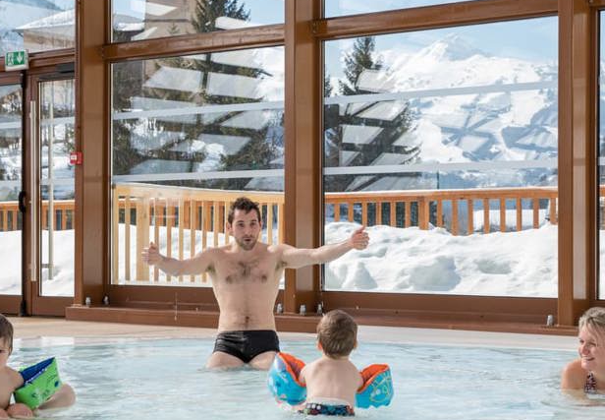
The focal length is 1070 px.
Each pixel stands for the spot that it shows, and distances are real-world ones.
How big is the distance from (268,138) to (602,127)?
2602 mm

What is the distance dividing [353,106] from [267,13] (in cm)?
112

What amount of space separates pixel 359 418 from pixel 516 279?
403cm

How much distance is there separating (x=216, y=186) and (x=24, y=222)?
212 cm

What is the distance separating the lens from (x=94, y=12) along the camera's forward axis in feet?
30.8

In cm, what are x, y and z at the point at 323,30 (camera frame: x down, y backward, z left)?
(-137, -831, -16)

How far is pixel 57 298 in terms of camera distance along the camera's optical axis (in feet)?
31.4

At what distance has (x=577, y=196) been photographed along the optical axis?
23.5ft

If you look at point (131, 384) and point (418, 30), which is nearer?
point (131, 384)

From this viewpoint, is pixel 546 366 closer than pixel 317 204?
Yes

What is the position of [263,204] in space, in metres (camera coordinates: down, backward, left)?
(-0.05, -8.63, 0.31)

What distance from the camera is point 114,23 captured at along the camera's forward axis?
9.50 metres

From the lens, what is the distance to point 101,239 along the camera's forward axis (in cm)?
939

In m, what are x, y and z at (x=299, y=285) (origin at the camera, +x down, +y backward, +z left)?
(0.58, -8.26, 0.03)

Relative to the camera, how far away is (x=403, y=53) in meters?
8.13

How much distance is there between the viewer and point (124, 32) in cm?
943

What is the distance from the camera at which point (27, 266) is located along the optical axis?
32.1ft

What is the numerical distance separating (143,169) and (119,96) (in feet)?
2.36

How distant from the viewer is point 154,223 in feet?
30.3

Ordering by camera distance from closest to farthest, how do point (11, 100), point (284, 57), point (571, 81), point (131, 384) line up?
point (131, 384), point (571, 81), point (284, 57), point (11, 100)

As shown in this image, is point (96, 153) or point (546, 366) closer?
point (546, 366)

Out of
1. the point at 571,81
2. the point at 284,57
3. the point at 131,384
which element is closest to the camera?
the point at 131,384

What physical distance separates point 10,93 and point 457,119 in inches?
176
